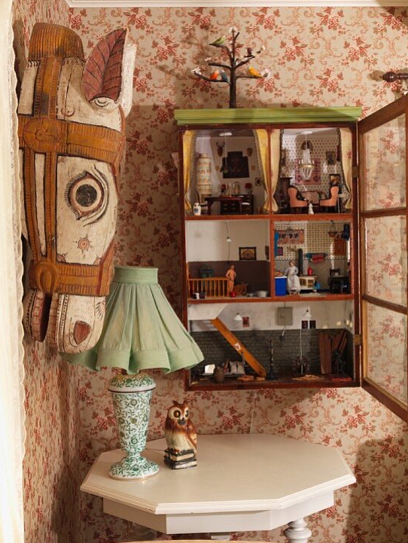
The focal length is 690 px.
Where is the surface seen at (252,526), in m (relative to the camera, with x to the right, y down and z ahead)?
(0.16, 0.85, 2.29)

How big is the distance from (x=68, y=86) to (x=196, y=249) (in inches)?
42.5

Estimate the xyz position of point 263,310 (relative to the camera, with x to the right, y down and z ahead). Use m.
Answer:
(0.25, 0.17, 2.94)

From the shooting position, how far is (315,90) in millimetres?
2998

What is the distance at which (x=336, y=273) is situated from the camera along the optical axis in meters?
2.90

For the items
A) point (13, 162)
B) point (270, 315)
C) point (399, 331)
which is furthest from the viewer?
point (270, 315)

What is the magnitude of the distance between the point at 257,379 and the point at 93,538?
1013 millimetres

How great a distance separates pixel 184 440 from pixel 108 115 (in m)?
1.23

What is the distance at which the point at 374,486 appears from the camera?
3.06 metres

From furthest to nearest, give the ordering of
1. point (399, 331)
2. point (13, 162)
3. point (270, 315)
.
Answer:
point (270, 315) → point (399, 331) → point (13, 162)

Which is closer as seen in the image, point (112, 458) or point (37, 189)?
point (37, 189)

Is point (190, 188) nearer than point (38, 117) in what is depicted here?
No

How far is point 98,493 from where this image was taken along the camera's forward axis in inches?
94.9

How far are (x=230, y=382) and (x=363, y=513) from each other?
34.9 inches

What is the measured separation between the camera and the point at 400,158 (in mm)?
2463

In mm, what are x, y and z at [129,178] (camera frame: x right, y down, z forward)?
(-323, -404, 3024)

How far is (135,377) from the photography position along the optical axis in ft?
8.15

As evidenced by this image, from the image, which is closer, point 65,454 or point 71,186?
point 71,186

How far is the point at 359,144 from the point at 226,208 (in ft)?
2.01

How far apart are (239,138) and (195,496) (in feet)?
4.68

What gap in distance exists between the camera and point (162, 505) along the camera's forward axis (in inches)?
88.1

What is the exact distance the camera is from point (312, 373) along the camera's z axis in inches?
116

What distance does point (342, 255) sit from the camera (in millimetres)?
2905
